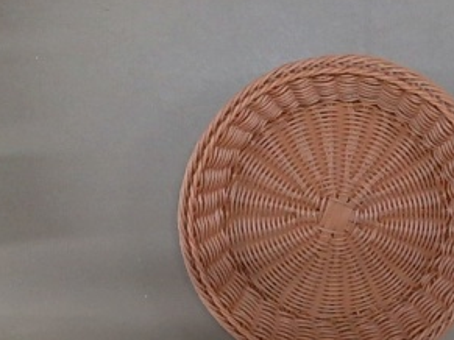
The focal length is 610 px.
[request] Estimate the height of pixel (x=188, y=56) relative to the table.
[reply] approx. 0.0 cm
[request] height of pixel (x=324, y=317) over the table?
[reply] approx. 1.8 cm
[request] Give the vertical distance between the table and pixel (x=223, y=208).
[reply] approx. 1.9 cm
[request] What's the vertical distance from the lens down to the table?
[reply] approx. 60.3 cm
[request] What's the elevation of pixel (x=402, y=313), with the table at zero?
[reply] approx. 2.9 cm
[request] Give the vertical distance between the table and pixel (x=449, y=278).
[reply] approx. 3.9 cm
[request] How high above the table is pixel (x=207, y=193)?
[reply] approx. 4.0 cm
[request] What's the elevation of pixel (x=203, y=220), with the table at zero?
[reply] approx. 4.0 cm
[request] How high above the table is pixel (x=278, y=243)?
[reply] approx. 1.5 cm
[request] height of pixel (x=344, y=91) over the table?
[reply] approx. 3.1 cm
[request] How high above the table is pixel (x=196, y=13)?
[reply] approx. 0.0 cm
